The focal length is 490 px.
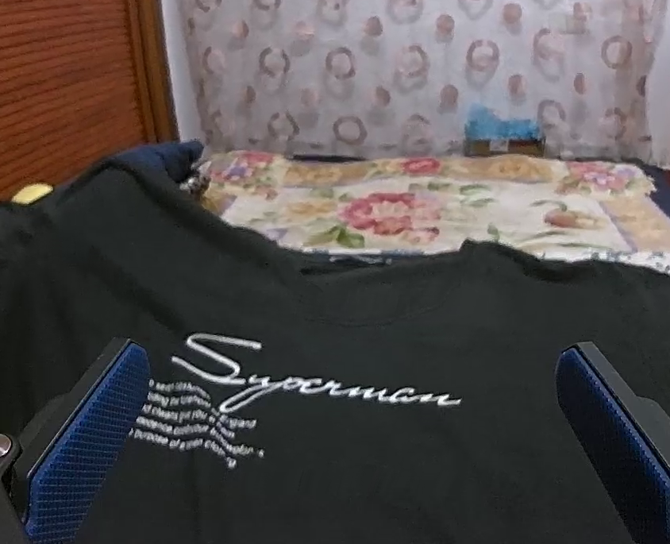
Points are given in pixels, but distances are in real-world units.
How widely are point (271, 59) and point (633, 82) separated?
5.343ft

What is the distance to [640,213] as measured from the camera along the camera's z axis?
3.454ft

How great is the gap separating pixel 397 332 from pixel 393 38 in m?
1.877

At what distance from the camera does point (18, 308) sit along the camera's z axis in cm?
32.4

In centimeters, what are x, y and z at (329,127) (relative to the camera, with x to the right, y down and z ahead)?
(-2.9, -65.3, 216.1)

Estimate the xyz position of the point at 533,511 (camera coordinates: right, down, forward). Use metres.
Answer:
(0.101, 0.129, 0.220)

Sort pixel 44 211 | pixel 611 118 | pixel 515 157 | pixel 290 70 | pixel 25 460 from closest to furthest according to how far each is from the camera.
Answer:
pixel 25 460 < pixel 44 211 < pixel 515 157 < pixel 611 118 < pixel 290 70

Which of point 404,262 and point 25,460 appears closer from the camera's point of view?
point 25,460

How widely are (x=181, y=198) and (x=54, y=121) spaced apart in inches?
31.93

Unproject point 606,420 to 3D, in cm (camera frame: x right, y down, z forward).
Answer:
(5.3, 3.1, 8.3)

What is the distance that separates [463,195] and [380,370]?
1020 millimetres

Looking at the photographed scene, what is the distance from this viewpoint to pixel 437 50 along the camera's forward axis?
74.50 inches

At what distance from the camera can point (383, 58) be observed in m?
1.958

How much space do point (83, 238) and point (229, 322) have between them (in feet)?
0.484

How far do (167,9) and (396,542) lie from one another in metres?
2.425

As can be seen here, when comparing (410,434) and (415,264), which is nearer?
(410,434)

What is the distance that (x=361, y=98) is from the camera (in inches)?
81.25

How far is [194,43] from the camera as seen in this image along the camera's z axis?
6.871 feet

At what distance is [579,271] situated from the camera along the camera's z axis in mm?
373

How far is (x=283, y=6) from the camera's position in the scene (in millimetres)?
1933

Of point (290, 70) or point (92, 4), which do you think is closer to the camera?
point (92, 4)

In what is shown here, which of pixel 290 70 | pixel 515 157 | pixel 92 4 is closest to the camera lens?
pixel 92 4

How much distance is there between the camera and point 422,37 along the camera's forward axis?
1879 mm
